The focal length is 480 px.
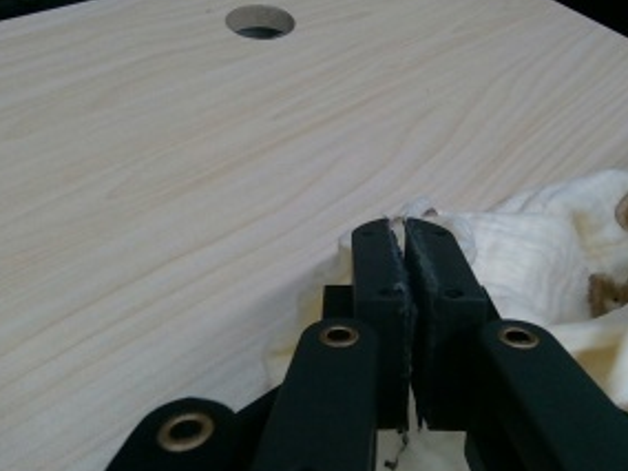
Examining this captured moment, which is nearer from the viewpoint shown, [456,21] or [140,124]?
[140,124]

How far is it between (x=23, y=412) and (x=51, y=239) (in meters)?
0.08

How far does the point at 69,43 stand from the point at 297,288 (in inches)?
9.12

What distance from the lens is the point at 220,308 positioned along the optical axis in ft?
0.67

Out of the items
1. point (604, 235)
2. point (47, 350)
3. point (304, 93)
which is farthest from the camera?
point (304, 93)

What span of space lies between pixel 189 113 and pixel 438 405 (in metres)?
0.24

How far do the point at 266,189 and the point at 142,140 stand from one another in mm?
74

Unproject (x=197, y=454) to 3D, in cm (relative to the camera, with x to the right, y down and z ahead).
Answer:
(-1.3, 2.5, 5.6)

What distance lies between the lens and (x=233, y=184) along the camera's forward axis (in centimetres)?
24.9

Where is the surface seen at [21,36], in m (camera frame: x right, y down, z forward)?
(-0.184, -0.126, 0.316)

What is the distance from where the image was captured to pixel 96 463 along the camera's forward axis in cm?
16.7

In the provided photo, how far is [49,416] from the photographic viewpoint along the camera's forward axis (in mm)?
175

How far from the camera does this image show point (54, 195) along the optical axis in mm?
237

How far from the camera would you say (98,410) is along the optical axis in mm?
177

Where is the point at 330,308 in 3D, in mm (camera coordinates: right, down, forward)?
(3, 14, 90)

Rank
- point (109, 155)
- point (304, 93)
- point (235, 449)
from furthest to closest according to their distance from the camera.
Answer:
1. point (304, 93)
2. point (109, 155)
3. point (235, 449)

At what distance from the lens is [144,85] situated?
294mm

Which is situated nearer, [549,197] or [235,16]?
[549,197]

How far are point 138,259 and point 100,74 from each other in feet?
0.47

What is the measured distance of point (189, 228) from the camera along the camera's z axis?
0.23 m

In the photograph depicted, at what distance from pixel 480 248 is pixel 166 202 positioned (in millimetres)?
148

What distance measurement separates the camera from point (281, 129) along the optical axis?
277 millimetres

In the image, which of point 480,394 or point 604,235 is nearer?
point 480,394
